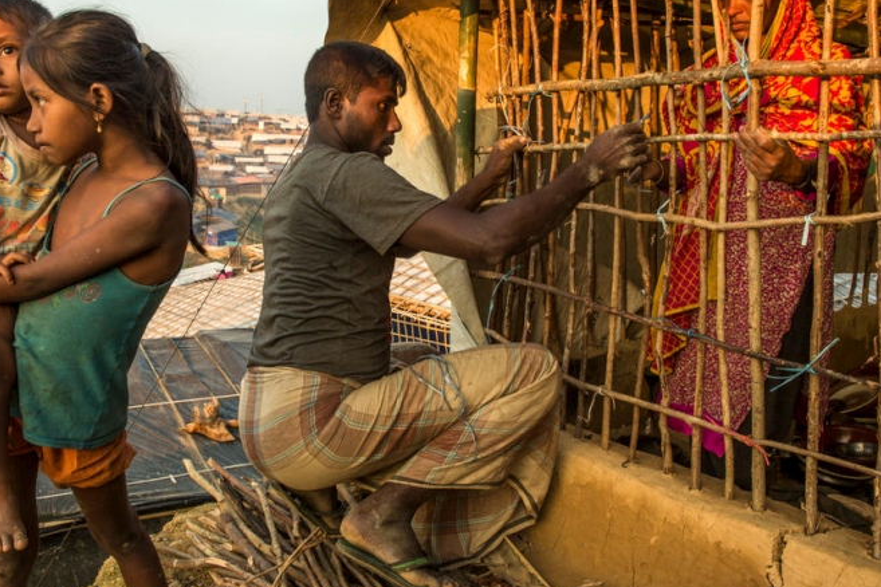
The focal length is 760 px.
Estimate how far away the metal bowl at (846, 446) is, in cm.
342.2
